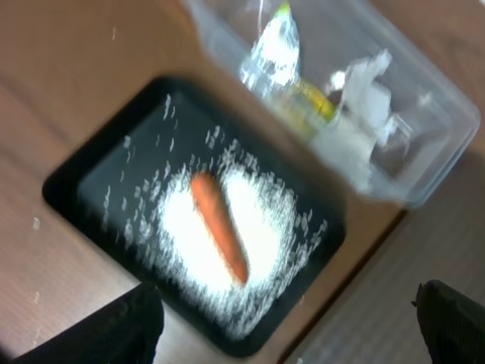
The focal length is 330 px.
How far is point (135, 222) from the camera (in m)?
0.358
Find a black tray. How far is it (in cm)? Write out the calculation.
Position in the image: (86, 175)
Opposite edges: (102, 128), (300, 296)
Size in the image = sqrt((300 - 102)^2 + (296 - 128)^2) = 260 px
Physical size ≈ 28.4 cm
Depth = focal length * physical size / size in the image = 330 * 28.4 / 260 = 36.0 cm
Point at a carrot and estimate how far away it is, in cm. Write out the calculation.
Position in the image: (205, 188)
Opposite edges: (197, 173), (247, 277)
Size in the image = sqrt((247 - 197)^2 + (277 - 173)^2) = 115 px
Physical size ≈ 12.6 cm
Depth = focal length * physical size / size in the image = 330 * 12.6 / 115 = 36.2 cm
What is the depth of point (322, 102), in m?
0.417
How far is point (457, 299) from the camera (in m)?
0.078
